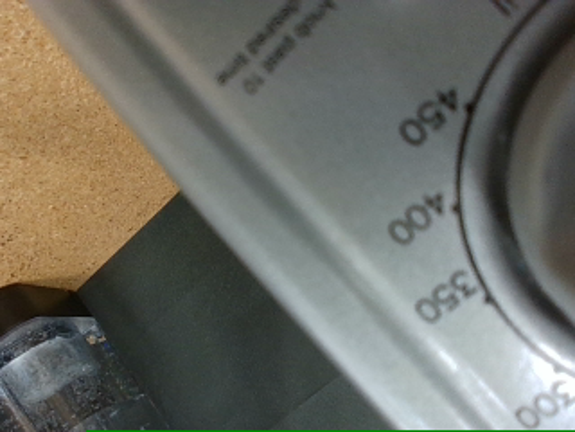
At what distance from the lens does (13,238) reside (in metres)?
0.342

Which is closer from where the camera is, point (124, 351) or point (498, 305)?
point (498, 305)

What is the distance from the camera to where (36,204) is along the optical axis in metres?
0.329

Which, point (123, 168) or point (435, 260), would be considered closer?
point (435, 260)

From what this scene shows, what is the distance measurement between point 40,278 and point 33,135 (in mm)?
175

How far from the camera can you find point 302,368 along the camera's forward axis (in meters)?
0.426

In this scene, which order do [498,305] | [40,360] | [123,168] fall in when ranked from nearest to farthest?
[498,305] < [123,168] < [40,360]

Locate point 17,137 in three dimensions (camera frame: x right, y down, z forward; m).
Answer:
(-0.135, -0.037, 0.268)

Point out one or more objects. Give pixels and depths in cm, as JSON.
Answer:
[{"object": "dial", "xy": [530, 180], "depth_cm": 5.0}]

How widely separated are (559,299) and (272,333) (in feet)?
1.295

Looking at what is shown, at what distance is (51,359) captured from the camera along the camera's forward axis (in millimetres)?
399

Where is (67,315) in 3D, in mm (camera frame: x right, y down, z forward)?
(-179, 80, 433)

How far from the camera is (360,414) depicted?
0.410 meters

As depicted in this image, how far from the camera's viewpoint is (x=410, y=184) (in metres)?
0.053

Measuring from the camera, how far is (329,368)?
41.7 centimetres

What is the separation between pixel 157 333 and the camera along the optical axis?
0.475m

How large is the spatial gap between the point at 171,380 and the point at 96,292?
0.104 m
